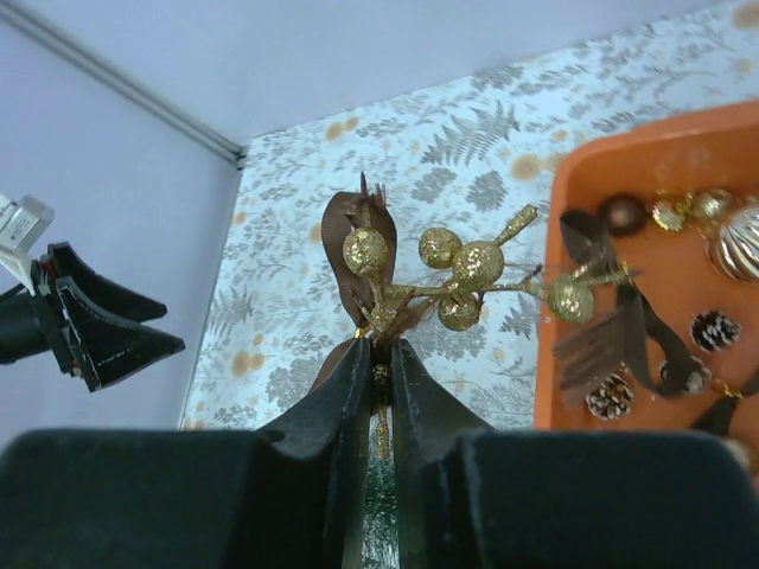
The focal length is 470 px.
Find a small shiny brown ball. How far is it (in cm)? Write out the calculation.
Location: (623, 212)
Opposite edges: (612, 195), (635, 232)
Apparent size = √((635 − 612)² + (232 − 195)²) = 44 px
Actual size ≈ 4.7 cm
Distance from the camera = focal length × actual size / apparent size = 470 × 4.7 / 44 = 50.2 cm
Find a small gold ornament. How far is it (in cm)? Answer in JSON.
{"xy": [439, 242], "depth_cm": 16.3}
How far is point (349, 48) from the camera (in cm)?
70.2
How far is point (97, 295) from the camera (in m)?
0.472
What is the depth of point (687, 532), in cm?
2.9
